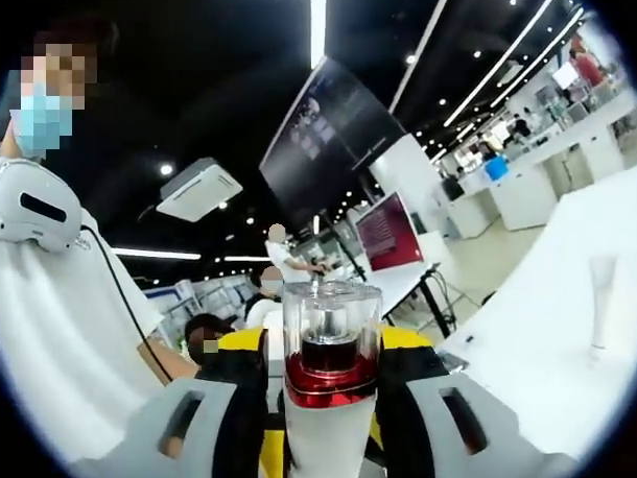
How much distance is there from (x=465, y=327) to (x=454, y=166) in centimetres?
525.9

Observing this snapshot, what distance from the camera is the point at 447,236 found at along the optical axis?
12.746 ft

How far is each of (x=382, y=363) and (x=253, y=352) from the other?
51 millimetres

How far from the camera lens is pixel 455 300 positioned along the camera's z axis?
6.107 ft

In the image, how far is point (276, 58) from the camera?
1.48 metres

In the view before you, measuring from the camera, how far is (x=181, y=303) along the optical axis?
476.3cm

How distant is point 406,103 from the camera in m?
3.31

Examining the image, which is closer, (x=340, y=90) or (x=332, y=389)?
(x=332, y=389)

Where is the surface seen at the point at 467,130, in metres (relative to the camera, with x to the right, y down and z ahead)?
(3.838, -2.765, 4.247)

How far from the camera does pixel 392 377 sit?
6.2 centimetres

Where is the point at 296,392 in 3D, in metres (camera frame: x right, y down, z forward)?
(-0.009, 0.062, 0.073)

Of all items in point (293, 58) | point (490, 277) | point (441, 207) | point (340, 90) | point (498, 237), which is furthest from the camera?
point (441, 207)

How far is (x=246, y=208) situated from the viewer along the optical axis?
4.20m

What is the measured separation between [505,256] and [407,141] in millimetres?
3466

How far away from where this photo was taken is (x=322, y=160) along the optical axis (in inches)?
27.06

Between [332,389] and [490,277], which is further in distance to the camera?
[490,277]

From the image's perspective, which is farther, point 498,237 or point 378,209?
point 498,237

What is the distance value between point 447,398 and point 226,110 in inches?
94.24

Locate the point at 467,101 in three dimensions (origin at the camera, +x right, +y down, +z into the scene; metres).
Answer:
(3.519, -3.225, 3.579)

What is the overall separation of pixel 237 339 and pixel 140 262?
535.4cm

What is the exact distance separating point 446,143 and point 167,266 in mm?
7601

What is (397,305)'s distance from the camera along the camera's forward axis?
0.52 metres

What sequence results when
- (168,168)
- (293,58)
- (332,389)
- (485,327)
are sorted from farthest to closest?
(168,168)
(293,58)
(485,327)
(332,389)
